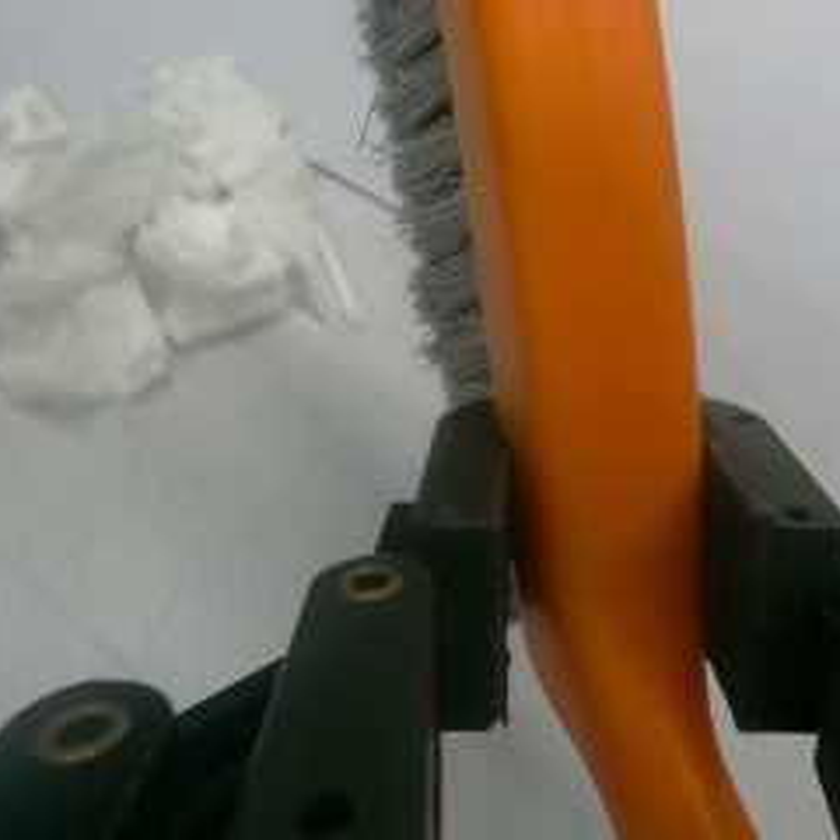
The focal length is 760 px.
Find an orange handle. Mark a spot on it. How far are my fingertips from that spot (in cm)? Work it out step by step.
Where the fingertips would meet: pixel (587, 463), depth ≈ 11.2 cm
Orange handle: pixel (558, 61), depth ≈ 7.7 cm
Forward = object depth - fingertip depth = 7.7 - 11.2 = -3.5 cm
Right of the fingertips ≈ -0.6 cm
Down from the fingertips ≈ -4.3 cm
Total distance = √(forward² + right² + down²) = √((-3.5)² + (-0.6)² + (-4.3)²) = 5.6 cm
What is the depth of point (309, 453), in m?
0.211
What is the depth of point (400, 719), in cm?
5.4
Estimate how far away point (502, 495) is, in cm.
8.1
